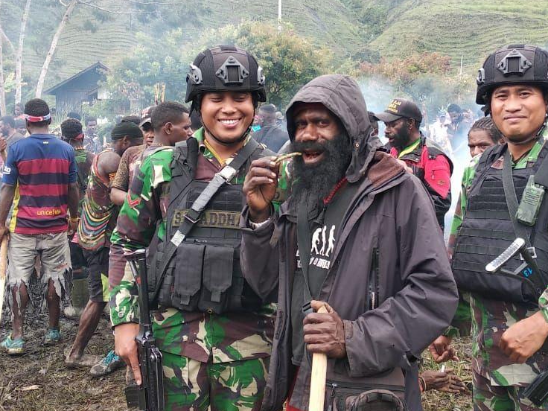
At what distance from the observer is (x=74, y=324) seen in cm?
633

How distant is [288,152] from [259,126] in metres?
6.18

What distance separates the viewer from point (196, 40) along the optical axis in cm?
3132

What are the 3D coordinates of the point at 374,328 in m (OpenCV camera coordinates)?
(0.33, 0.40, 1.81)

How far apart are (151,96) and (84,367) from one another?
2550 centimetres

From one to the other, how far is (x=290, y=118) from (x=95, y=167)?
3.48 m

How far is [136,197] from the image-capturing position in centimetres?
267

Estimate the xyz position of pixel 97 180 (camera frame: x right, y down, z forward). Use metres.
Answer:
(-1.63, -0.24, 5.16)

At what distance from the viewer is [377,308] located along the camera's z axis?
6.18 feet

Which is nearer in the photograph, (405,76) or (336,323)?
(336,323)

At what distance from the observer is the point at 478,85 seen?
261 cm

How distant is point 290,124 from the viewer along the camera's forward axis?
6.84 ft

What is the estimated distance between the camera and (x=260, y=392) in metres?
2.56

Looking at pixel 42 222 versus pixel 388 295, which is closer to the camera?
pixel 388 295

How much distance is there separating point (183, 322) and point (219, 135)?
87 cm

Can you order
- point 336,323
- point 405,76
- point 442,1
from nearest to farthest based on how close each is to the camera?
point 336,323, point 405,76, point 442,1

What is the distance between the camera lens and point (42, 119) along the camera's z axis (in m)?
5.49

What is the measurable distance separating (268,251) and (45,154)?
3900 mm

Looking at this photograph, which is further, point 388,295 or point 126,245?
point 126,245

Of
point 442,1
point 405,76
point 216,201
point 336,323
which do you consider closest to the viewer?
point 336,323

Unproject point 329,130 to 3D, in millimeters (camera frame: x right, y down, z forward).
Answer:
(208, -281, 2006)

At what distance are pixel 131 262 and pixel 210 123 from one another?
2.51ft

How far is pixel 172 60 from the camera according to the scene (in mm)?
28502
